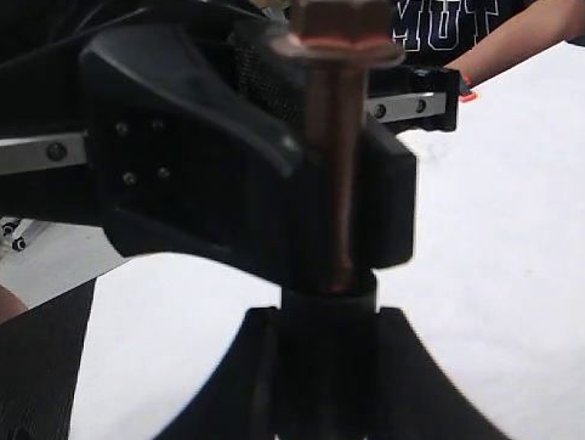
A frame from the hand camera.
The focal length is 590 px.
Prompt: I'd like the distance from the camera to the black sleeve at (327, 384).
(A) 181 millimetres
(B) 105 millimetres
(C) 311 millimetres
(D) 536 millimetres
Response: (B)

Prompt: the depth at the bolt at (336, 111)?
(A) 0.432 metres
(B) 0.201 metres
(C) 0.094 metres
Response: (C)

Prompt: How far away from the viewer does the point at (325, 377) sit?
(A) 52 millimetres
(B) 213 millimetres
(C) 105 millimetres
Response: (C)

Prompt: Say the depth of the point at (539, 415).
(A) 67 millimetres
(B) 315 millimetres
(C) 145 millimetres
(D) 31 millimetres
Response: (B)

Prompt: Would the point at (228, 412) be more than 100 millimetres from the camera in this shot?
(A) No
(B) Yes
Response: (A)

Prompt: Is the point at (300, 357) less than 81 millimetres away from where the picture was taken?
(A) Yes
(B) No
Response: (B)

